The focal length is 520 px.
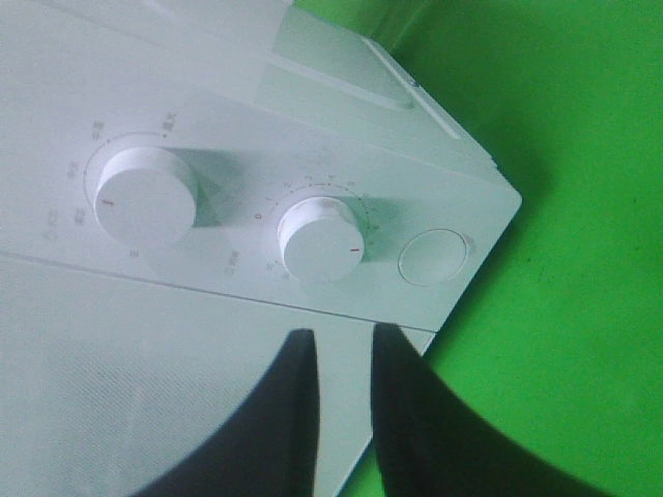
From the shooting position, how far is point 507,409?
240mm

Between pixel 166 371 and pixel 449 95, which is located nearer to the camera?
pixel 166 371

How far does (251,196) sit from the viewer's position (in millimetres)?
219

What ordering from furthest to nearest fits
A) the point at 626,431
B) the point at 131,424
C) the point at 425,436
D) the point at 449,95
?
the point at 449,95
the point at 131,424
the point at 626,431
the point at 425,436

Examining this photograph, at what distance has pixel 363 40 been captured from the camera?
43.2 centimetres

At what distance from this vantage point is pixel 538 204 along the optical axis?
257mm

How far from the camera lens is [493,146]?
0.303 meters

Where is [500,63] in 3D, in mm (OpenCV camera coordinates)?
(104, -103, 322)

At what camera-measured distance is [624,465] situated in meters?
0.185

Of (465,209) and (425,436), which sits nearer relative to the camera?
(425,436)

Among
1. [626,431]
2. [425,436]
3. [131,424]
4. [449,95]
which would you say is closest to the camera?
[425,436]

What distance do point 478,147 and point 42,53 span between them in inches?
8.49

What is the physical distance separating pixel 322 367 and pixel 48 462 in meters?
0.157

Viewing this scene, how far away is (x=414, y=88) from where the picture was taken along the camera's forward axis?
35.9 centimetres

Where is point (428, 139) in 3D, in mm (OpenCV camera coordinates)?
(48, -46, 261)

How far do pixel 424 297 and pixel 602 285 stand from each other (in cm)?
8.2

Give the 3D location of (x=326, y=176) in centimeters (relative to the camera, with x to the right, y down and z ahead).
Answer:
(-0.3, -2.3, 22.0)

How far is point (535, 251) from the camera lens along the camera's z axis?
9.84 inches

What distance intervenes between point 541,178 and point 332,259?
0.117m

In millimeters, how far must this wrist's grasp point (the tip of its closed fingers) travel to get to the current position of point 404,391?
35

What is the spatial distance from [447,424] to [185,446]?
0.037 meters

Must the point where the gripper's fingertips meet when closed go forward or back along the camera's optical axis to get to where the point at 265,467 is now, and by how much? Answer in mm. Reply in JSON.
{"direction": "back", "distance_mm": 48}

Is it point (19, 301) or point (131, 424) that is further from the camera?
point (131, 424)

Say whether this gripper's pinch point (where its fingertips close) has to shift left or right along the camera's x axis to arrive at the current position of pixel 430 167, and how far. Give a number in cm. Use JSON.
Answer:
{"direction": "right", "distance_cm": 4.3}

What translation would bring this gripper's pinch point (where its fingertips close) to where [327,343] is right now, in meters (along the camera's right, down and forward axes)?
(-0.003, 0.028, 0.151)

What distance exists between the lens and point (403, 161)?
22.3cm
